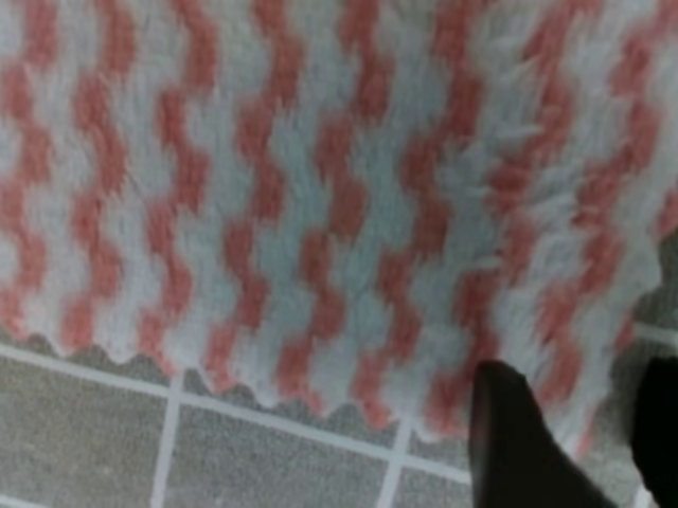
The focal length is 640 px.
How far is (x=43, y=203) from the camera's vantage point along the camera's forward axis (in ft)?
0.41

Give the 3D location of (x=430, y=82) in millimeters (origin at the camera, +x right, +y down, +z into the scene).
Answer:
(17, -32, 108)

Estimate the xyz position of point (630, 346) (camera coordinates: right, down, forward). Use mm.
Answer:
(55, 13, 118)

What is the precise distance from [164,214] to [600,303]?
3.21 inches

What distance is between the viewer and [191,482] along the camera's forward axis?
144mm

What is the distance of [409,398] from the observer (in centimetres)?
12.8

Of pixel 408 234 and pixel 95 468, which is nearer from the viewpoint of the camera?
pixel 408 234

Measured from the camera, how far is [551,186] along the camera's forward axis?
0.363 feet

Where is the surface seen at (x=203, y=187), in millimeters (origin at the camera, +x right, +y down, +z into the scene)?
(-23, -16, 120)

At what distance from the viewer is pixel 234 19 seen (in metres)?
0.11

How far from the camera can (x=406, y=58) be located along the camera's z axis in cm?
10.7

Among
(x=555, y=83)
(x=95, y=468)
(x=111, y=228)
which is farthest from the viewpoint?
(x=95, y=468)

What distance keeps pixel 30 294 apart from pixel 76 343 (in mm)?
14

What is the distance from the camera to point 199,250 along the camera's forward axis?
12.4cm

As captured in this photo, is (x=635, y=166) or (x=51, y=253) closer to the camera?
(x=635, y=166)

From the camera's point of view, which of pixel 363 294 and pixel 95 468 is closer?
pixel 363 294

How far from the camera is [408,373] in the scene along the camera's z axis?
12.6cm

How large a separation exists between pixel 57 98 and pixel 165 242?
3.2cm

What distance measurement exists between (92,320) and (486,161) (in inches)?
3.29

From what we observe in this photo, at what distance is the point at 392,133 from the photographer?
11.2cm

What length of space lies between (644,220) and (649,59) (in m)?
0.03

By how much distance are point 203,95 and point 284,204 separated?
2.4 cm

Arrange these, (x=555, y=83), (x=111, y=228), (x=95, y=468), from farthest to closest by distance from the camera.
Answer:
1. (x=95, y=468)
2. (x=111, y=228)
3. (x=555, y=83)
